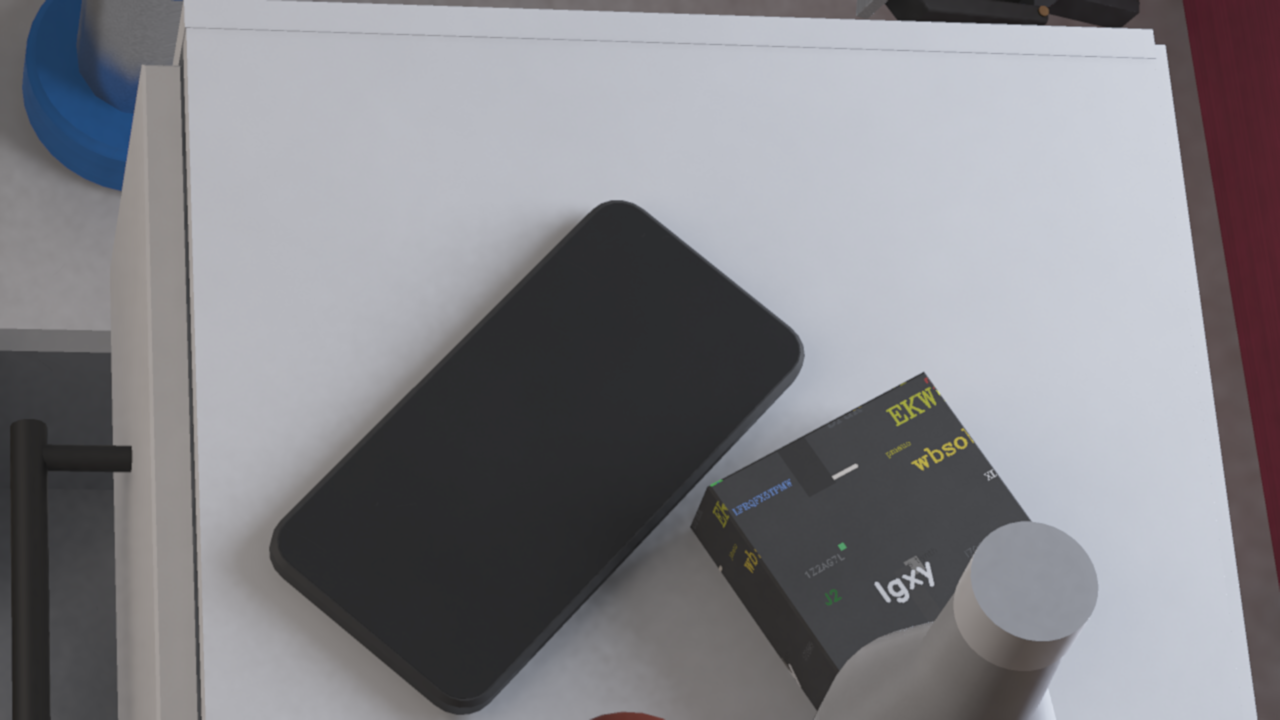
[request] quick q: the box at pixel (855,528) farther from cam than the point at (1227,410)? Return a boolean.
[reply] False
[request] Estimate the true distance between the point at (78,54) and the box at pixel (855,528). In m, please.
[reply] Around 0.92 m.
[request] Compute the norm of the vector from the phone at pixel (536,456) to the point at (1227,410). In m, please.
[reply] Around 0.94 m.
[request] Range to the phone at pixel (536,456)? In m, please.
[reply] Around 1.32 m.
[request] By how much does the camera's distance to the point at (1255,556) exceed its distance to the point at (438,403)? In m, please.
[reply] Around 0.86 m.
